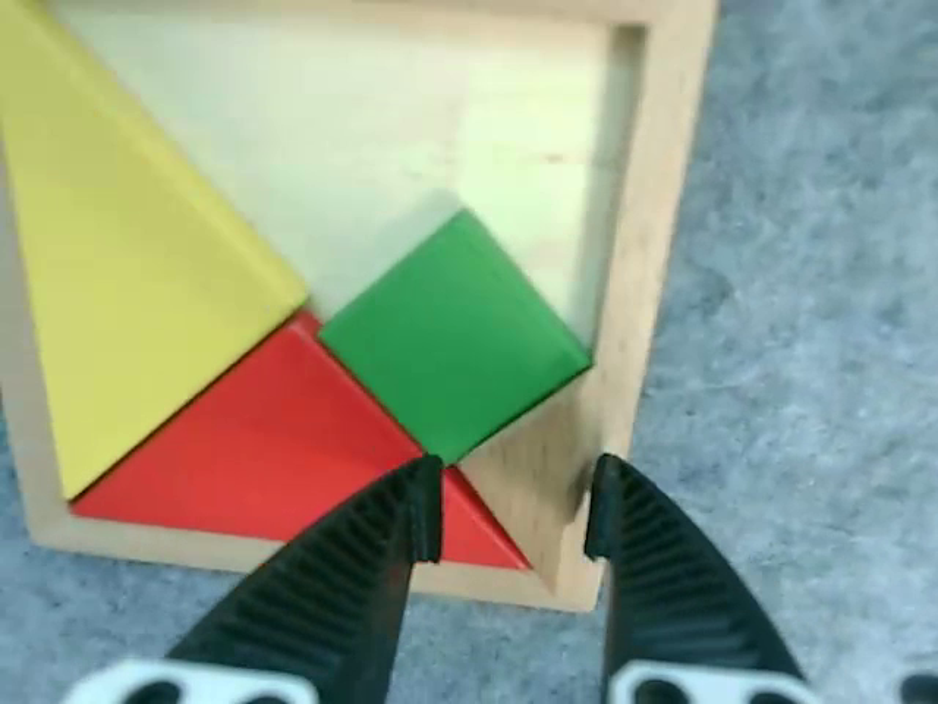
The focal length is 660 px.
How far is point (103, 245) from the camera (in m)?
0.113
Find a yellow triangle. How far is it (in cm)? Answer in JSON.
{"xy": [132, 279], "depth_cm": 11.5}
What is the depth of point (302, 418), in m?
0.124
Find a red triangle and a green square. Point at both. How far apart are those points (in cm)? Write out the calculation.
Red triangle: at (279, 440), depth ≈ 12.6 cm
Green square: at (453, 335), depth ≈ 11.5 cm
Difference across the image ≈ 3.9 cm
Depth difference = 12.6 - 11.5 = 1.1 cm
Total distance = √(difference across the image² + depth difference²) = √(3.9² + 1.1²) = 4.1 cm
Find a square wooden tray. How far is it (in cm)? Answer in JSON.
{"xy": [663, 220], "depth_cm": 10.9}
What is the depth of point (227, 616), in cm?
8.5
